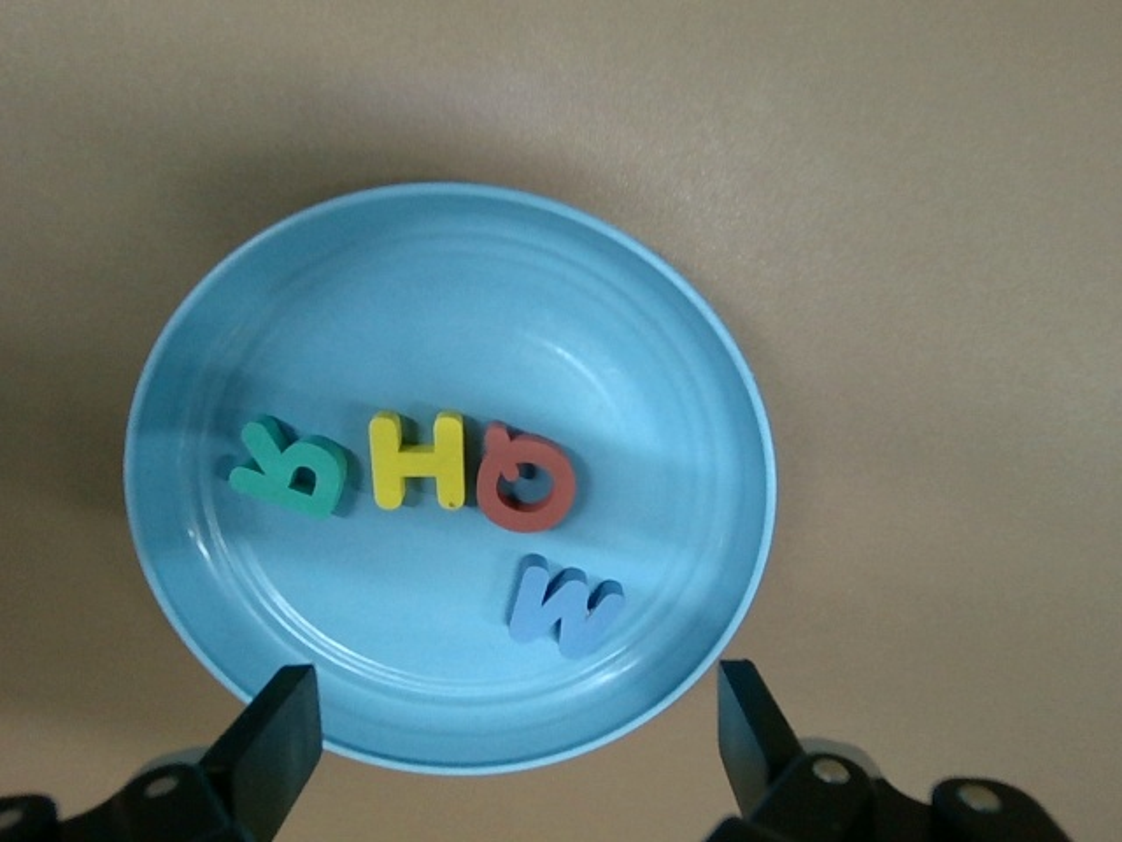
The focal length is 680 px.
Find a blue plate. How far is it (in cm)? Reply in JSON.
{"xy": [418, 302], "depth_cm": 20.8}
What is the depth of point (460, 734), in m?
0.242
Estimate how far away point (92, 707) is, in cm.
25.3
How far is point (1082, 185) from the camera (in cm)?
21.0
